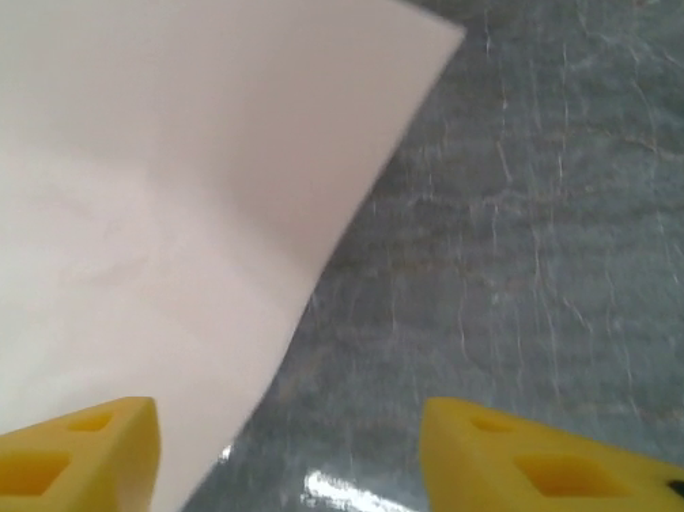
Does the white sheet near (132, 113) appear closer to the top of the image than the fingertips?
yes

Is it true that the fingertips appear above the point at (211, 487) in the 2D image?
yes

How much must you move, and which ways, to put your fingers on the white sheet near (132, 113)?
left: 42 mm, then up: 37 mm, then forward: 71 mm

